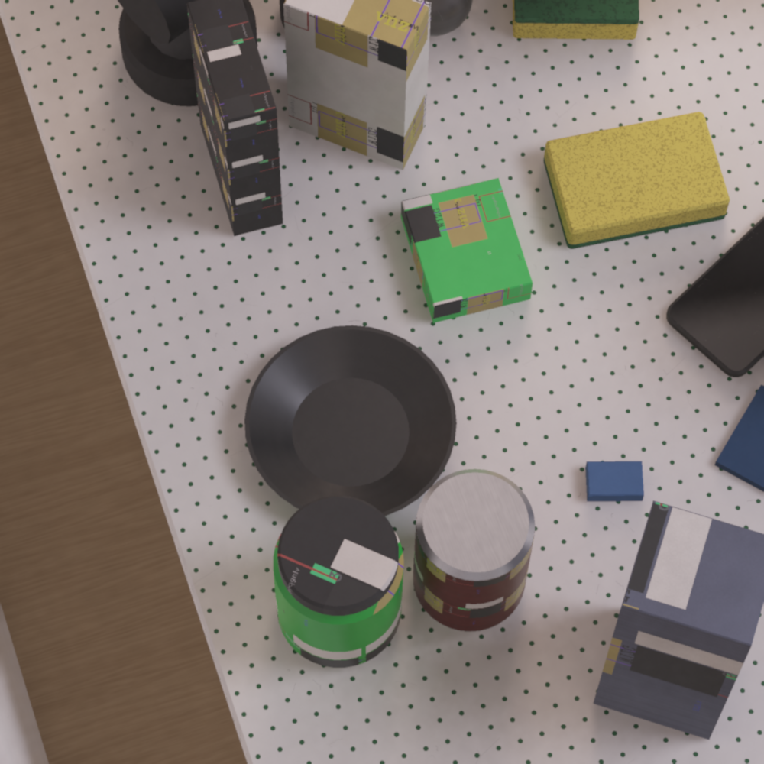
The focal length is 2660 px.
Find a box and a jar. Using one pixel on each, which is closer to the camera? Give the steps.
Box: at (466, 250), depth ≈ 181.4 cm
Jar: at (338, 581), depth ≈ 162.6 cm
Compare the depths: 162.6 < 181.4
Answer: jar
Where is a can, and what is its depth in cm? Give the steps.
Pixel: (472, 549)
Edges: (415, 546), (530, 553)
Span in pixels = √((530 − 415)² + (553 − 546)²) = 115 px
True span ≈ 7.2 cm
Depth = focal length × true span ÷ span in pixels = 2660 × 7.2 ÷ 115 = 166.5 cm
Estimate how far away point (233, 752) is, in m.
2.33
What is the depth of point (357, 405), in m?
1.79
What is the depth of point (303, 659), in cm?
172.7
